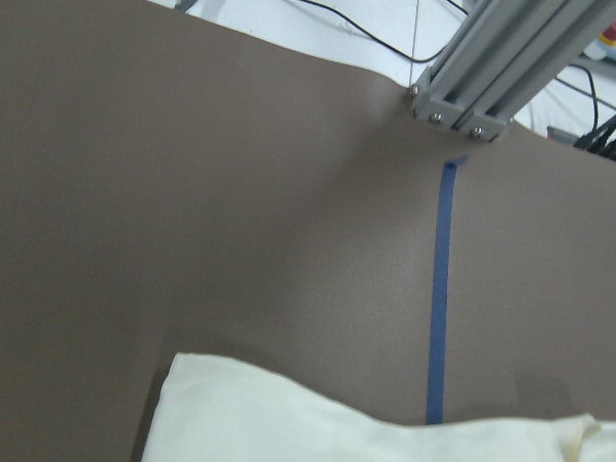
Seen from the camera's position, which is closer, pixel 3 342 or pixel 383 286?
pixel 3 342

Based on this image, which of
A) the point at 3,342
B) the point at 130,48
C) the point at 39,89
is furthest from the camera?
the point at 130,48

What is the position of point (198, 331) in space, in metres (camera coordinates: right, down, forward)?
(-0.057, 0.052, 0.245)

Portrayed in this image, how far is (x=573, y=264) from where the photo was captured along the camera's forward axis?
334 millimetres

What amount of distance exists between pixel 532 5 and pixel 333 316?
0.204 m

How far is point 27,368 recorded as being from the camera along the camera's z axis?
217mm

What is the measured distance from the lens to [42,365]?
22.0cm

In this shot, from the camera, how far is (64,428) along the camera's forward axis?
21.2 centimetres

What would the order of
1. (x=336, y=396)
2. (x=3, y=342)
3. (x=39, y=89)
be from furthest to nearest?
(x=39, y=89), (x=336, y=396), (x=3, y=342)

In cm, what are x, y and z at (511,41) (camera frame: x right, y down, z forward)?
(11.9, -11.1, 27.9)

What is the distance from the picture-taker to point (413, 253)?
0.301m

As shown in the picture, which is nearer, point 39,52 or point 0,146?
point 0,146

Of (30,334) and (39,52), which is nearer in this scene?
(30,334)

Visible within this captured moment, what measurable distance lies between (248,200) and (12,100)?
0.473ft

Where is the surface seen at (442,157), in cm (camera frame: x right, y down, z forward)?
(9.7, -5.3, 34.2)

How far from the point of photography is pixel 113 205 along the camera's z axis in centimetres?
26.1

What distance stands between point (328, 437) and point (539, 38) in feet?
0.824

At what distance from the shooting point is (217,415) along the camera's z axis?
0.231m

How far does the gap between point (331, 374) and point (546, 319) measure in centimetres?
15.4

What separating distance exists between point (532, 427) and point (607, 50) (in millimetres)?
540

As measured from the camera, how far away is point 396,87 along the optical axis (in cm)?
35.7

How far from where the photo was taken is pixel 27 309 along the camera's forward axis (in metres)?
0.228

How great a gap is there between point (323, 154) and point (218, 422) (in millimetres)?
175
